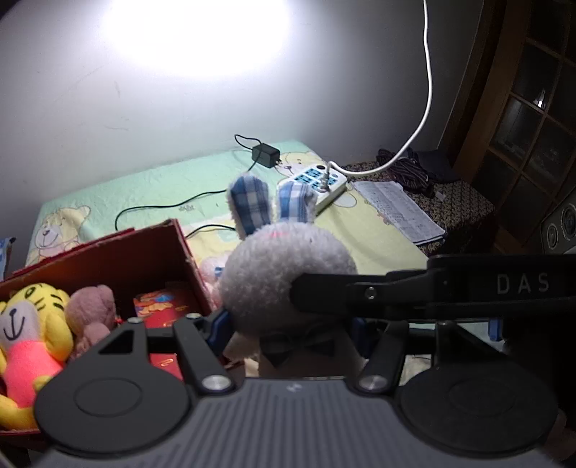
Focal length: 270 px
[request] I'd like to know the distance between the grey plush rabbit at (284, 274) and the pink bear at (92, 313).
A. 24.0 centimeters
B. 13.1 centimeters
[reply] A.
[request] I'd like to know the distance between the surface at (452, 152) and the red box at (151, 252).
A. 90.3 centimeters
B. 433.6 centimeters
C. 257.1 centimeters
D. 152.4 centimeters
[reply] D.
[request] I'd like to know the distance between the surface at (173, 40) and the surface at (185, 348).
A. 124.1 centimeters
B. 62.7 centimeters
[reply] B.
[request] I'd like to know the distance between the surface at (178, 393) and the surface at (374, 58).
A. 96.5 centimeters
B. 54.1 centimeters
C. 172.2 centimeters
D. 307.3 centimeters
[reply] A.
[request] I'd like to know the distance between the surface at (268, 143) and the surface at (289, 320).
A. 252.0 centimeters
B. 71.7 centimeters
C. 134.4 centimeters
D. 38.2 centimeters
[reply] B.
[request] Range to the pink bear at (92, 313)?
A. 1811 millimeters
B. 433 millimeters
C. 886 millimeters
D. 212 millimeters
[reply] D.
